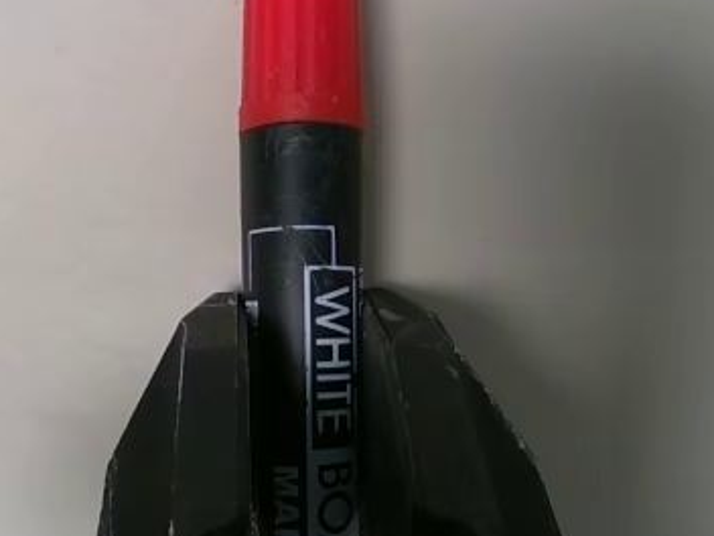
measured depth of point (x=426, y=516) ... 7.9 cm
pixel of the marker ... (x=301, y=297)
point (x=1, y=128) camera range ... 11.9 cm
